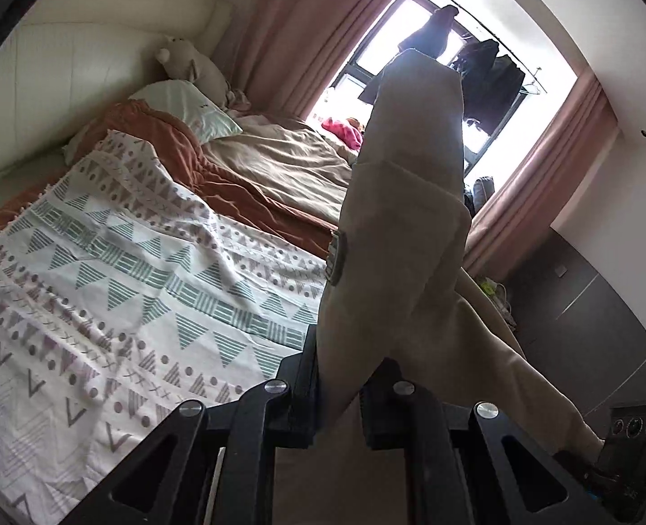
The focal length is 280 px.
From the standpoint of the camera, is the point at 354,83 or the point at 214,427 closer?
the point at 214,427

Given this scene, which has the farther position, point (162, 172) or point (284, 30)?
point (284, 30)

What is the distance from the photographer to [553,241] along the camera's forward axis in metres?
1.554

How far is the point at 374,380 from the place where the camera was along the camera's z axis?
87 millimetres

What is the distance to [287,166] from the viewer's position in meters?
1.082

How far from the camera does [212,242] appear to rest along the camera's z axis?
611mm

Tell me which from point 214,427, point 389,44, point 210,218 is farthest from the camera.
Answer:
point 389,44

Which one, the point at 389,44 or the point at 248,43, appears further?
the point at 389,44

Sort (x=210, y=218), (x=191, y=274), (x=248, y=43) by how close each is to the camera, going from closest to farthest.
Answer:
(x=191, y=274) < (x=210, y=218) < (x=248, y=43)

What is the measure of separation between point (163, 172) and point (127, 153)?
0.118 m

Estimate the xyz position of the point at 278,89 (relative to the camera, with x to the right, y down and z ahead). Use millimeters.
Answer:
(-239, -896, 1232)

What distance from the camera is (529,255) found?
1675mm

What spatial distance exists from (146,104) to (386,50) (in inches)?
78.84

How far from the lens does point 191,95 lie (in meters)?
0.753

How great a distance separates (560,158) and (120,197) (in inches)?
86.10

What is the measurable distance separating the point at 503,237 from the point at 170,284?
1.794 meters

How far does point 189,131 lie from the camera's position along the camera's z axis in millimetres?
698

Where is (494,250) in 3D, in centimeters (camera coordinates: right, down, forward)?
(111.3, -8.1, 156.7)

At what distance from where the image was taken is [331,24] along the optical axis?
41.17 inches

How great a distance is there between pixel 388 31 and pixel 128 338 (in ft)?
8.283

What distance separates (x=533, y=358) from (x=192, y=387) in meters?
1.914

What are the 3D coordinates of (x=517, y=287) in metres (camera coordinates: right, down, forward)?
(1.463, 0.192, 1.732)

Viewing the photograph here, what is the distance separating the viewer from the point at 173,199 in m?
0.620
